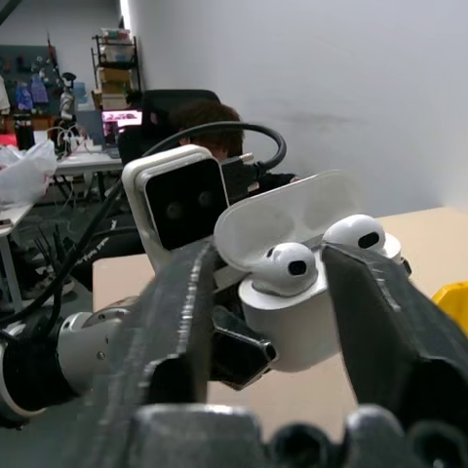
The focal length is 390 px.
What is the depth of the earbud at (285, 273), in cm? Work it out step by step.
True size ≈ 1.8 cm
Edge pixels: (285, 243), (285, 296)
Size in pixels = 296 - 243 = 53 px
Depth = focal length * true size / size in pixels = 390 * 1.8 / 53 = 13.2 cm
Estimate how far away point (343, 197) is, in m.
0.140
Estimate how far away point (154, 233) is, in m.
0.185
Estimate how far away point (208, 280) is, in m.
0.077
